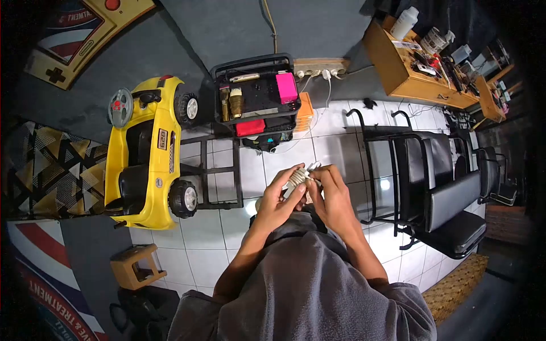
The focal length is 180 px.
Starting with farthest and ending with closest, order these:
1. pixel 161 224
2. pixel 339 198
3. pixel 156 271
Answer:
1. pixel 156 271
2. pixel 161 224
3. pixel 339 198

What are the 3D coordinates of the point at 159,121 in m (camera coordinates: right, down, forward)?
(-0.411, -0.197, 0.534)

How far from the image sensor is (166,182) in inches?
21.78

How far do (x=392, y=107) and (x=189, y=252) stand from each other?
7.721 ft

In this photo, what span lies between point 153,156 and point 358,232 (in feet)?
2.077

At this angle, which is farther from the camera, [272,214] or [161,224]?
[161,224]

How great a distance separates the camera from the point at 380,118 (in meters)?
1.263

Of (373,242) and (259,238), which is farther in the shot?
(373,242)

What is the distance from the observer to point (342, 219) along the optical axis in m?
0.271

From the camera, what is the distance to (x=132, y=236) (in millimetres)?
1362

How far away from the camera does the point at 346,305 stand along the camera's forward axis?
0.169 m

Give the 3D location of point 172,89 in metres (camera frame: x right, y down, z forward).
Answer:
(-0.408, -0.358, 0.582)

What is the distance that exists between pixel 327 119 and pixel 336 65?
0.614 metres

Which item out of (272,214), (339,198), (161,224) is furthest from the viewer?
(161,224)

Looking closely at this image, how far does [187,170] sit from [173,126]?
75.9 centimetres

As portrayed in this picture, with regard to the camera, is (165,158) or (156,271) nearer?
(165,158)

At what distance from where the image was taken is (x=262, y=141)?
1.211m

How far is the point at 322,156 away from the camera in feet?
4.242

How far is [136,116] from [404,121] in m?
1.818

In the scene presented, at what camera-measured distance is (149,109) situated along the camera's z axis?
1.832ft

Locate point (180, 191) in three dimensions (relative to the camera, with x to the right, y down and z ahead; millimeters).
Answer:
(-332, 63, 587)

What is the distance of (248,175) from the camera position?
4.260 ft

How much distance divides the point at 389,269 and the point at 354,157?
1.128 metres
